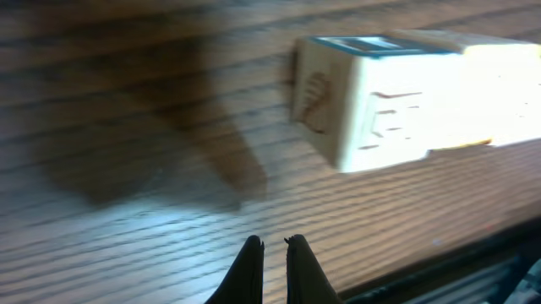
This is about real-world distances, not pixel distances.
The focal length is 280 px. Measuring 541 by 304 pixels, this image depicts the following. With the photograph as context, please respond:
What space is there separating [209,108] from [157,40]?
22 millimetres

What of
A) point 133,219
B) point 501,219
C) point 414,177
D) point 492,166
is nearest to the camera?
point 133,219

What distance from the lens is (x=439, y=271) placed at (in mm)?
182

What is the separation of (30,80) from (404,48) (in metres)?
0.09

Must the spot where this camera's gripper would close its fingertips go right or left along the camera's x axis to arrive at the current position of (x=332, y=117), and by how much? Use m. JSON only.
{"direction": "right", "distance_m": 0.016}

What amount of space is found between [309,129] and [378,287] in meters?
0.14

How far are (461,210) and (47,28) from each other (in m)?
0.21

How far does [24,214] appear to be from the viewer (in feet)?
0.25

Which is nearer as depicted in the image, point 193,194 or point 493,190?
point 193,194

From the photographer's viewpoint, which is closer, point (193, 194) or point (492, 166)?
point (193, 194)

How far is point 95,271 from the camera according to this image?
0.313 feet

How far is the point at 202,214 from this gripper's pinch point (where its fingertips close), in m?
0.03

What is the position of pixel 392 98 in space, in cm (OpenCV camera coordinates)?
(2.8, -1.2, 6.3)

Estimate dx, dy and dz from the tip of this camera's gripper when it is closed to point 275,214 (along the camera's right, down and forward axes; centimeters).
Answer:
(0.3, -0.8, 1.8)

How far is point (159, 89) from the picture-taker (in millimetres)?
74

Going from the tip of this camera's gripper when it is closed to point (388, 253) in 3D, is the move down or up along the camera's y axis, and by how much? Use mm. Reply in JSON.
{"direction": "down", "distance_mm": 27}

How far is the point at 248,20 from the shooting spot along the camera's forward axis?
0.242 ft

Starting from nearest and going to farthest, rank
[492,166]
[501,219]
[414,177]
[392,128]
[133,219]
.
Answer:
[392,128]
[133,219]
[414,177]
[492,166]
[501,219]

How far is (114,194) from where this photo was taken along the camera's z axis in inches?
3.32

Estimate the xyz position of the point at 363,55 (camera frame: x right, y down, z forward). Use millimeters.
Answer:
(20, -21, 58)

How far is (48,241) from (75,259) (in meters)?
0.01

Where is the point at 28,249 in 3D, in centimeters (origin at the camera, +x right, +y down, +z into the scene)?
(-7.4, 3.0, 8.3)

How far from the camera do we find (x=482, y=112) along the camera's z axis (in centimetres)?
7.8

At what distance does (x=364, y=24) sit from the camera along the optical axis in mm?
86

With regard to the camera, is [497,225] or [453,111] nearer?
[453,111]

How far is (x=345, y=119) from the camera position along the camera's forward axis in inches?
2.54

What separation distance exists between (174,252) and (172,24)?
3.14 inches
